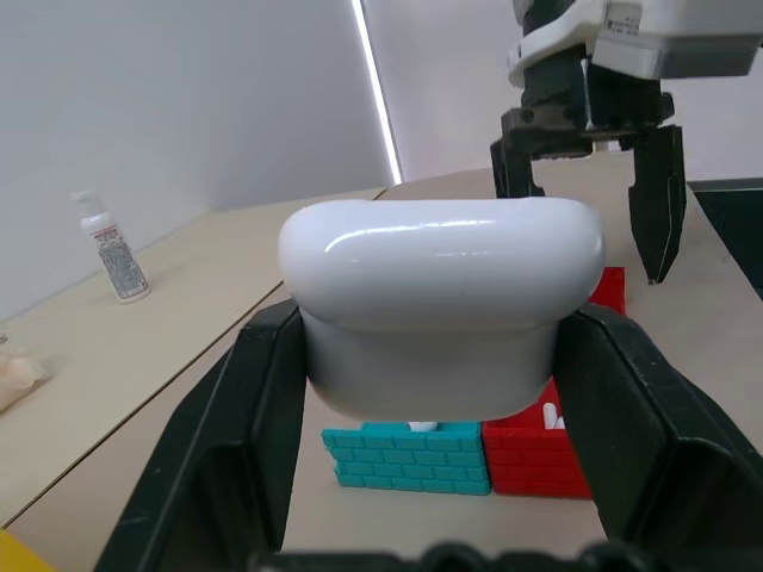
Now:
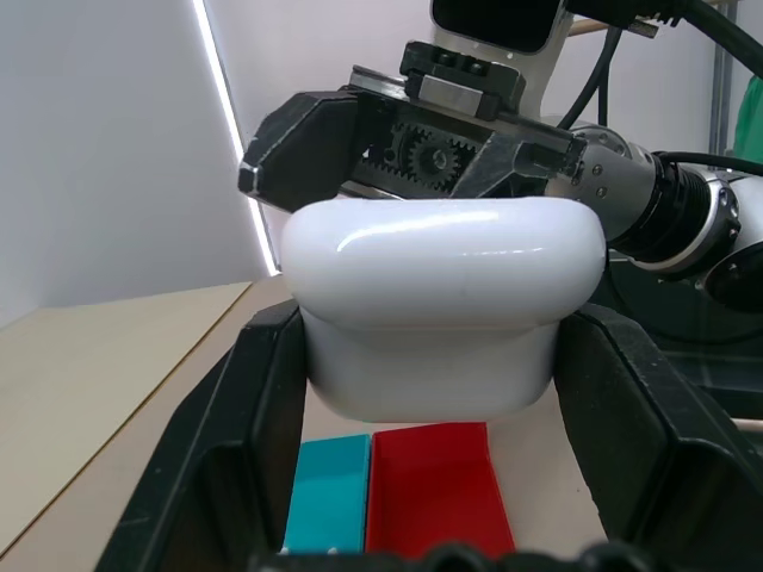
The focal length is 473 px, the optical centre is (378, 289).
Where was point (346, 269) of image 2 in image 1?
moved
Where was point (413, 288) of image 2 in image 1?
moved
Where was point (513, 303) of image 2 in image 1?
moved
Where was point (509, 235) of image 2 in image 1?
moved
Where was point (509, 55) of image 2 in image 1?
out of view
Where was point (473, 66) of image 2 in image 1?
out of view
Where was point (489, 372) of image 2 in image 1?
moved
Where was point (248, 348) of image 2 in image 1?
on the gripper
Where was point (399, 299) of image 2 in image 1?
moved
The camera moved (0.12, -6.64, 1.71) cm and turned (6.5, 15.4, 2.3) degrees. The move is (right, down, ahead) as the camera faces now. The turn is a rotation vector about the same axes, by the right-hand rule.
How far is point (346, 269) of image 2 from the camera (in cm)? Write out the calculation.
Match in image 1: it moved, so can't triangulate
Estimated depth: about 7.2 cm
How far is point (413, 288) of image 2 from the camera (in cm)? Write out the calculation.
Match in image 1: it moved, so can't triangulate
Estimated depth: about 7.2 cm
